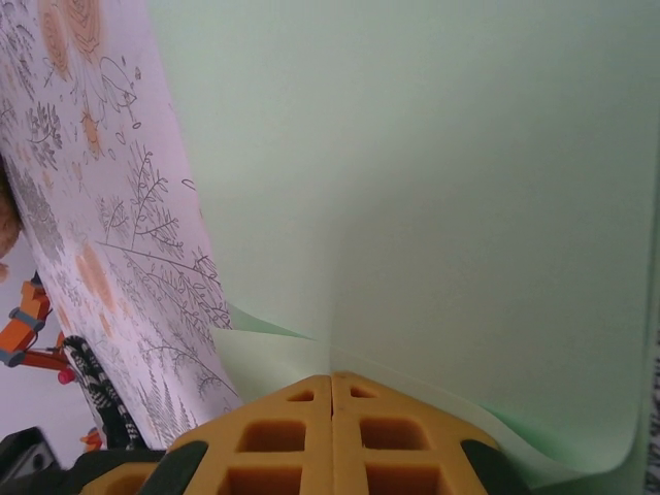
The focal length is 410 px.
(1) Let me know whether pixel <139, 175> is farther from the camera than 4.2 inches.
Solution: yes
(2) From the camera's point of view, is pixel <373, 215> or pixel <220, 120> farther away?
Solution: Farther: pixel <220, 120>
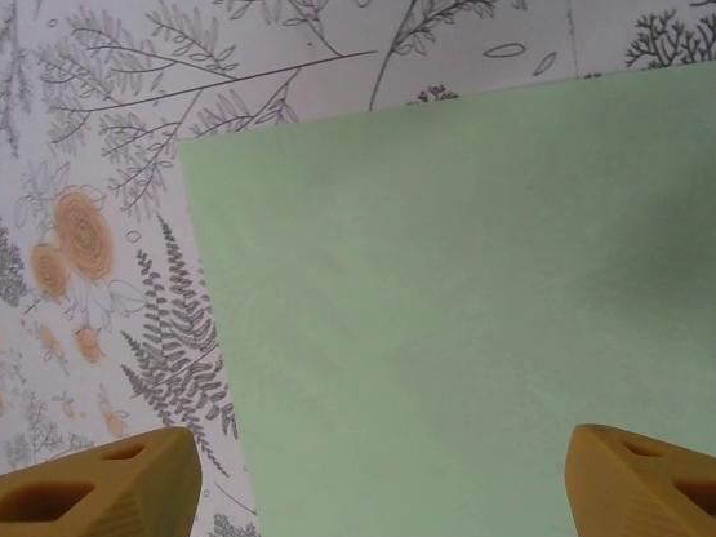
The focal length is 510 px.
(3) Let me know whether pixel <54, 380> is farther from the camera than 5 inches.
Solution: yes
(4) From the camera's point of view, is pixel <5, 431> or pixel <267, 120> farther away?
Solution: Farther: pixel <5, 431>
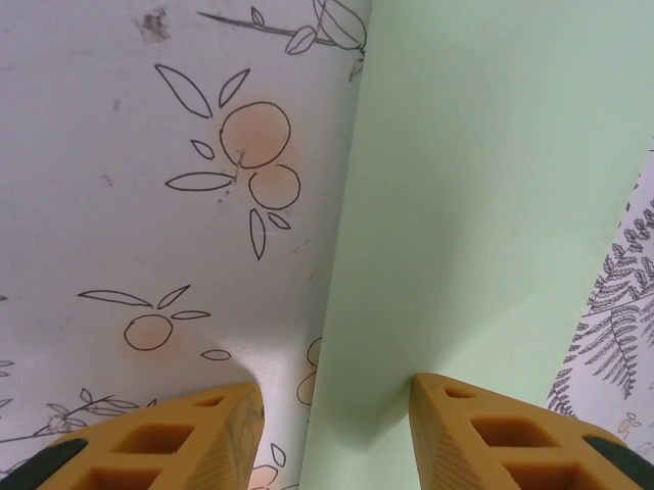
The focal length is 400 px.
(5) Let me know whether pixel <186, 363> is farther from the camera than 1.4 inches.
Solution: yes
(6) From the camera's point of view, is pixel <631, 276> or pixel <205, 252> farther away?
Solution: Farther: pixel <631, 276>
